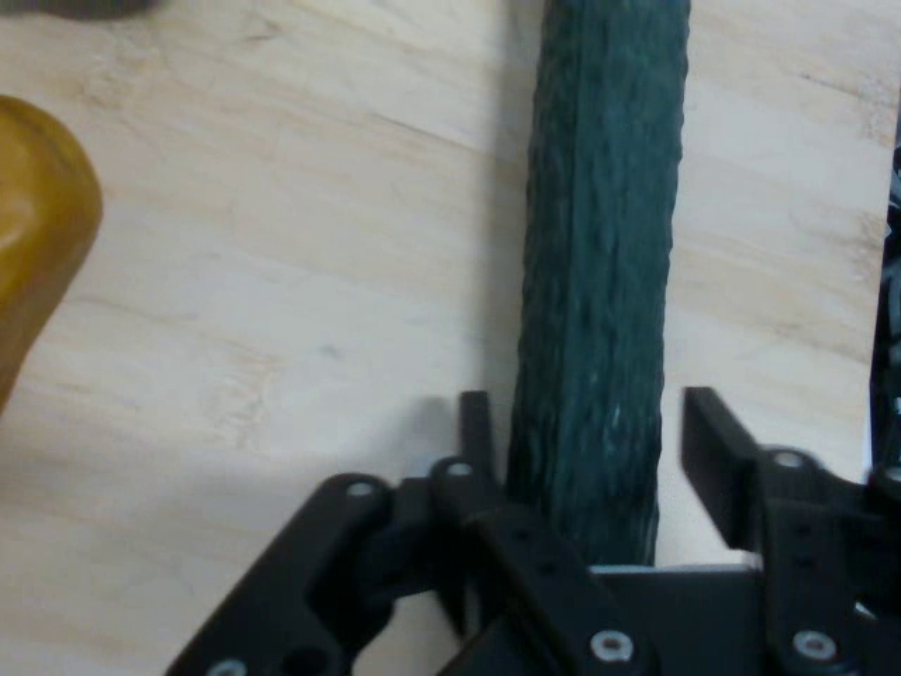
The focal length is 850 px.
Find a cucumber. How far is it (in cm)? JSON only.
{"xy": [607, 213], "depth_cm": 18.2}
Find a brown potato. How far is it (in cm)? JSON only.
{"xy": [35, 240], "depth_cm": 15.8}
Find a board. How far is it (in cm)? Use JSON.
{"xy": [282, 282], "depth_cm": 20.7}
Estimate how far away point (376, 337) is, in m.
0.208
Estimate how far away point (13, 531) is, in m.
0.178
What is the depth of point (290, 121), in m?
0.219
